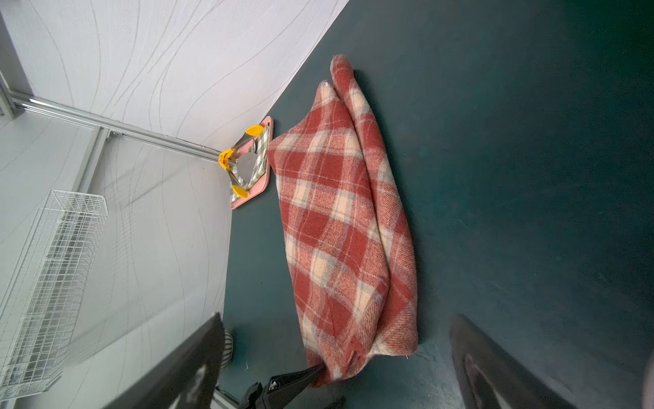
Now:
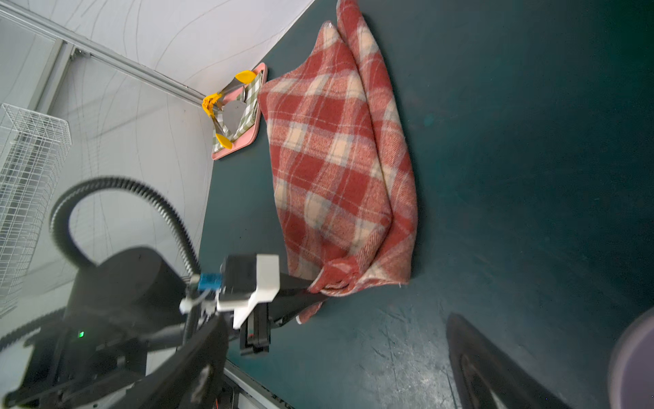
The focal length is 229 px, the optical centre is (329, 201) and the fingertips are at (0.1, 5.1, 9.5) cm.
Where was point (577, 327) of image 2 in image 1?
[610, 352]
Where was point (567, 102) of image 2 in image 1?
[551, 120]
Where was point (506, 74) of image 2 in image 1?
[488, 101]
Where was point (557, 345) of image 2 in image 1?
[592, 374]
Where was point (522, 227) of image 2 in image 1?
[531, 248]
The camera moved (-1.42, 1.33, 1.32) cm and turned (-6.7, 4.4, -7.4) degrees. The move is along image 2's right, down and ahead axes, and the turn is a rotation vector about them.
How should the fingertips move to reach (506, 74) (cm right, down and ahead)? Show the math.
Same point in image 1: (488, 101)
Lens distortion: small, but non-square pixels can throw off triangulation
Depth ≈ 21.6 cm
Right of the camera ≈ 16.8 cm
Down from the camera ≈ -11.2 cm
From the fingertips = (right, down, depth) − fingertips = (16.8, -11.2, 21.6) − (0.1, 5.1, 9.5) = (16.7, -16.3, 12.1) cm
Between the fingers? no
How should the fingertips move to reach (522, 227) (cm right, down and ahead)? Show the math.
Same point in image 1: (531, 248)
Lens distortion: small
With the camera's turn undone = (531, 248) rotated by (6.7, -4.4, 7.4) degrees = (492, 241)
Shift in x = 492 − 522 = -30 px
Pixels from centre = 492 − 329 = 163 px
Depth = (focal length × move right − pixels from centre × move ahead) ÷ shift = (229 × (-1.42) − 163 × 1.32) ÷ (-30) = (-325.18 − 215.16) ÷ (-30) = -540.34 ÷ (-30) = 18.0 cm
Right of the camera = (x − centre x) × depth ÷ focal length = (522 − 329) × 18.0 ÷ 229 = 15.2 cm
Down from the camera = (y − centre y) × depth ÷ focal length = (227 − 201) × 18.0 ÷ 229 = 2.0 cm
From the fingertips = (right, down, depth) − fingertips = (15.2, 2.0, 18.0) − (0.1, 5.1, 9.5) = (15.1, -3.1, 8.5) cm
Between the fingers? no
